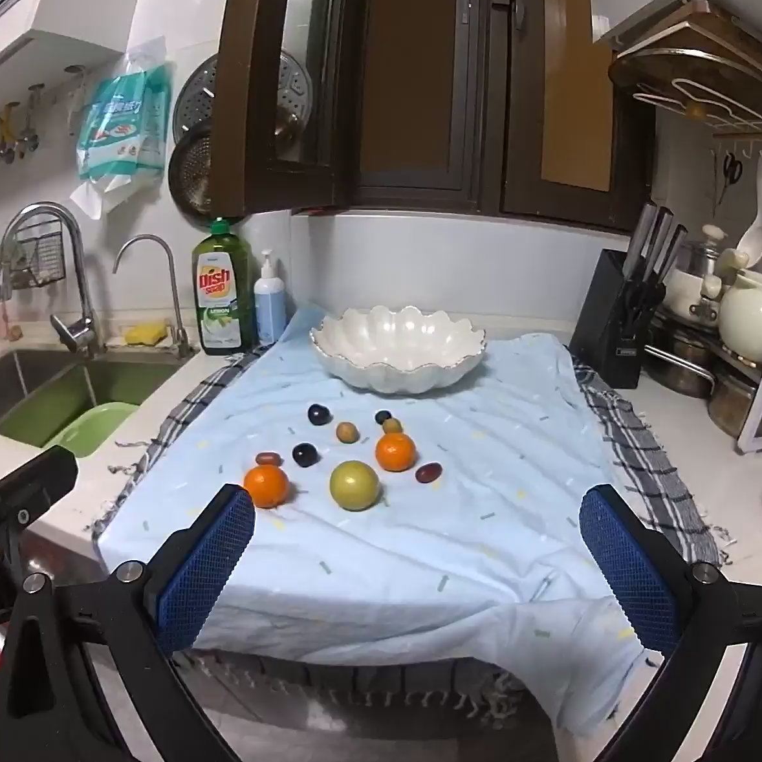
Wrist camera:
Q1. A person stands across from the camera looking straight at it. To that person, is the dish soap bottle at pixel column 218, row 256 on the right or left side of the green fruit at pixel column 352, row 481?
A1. right

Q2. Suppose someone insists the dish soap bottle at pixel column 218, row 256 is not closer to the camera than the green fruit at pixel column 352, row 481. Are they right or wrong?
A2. right

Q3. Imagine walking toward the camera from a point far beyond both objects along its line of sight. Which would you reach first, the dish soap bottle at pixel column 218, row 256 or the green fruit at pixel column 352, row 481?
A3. the dish soap bottle

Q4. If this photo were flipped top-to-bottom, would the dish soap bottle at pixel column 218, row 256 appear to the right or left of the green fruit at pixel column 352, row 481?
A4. left

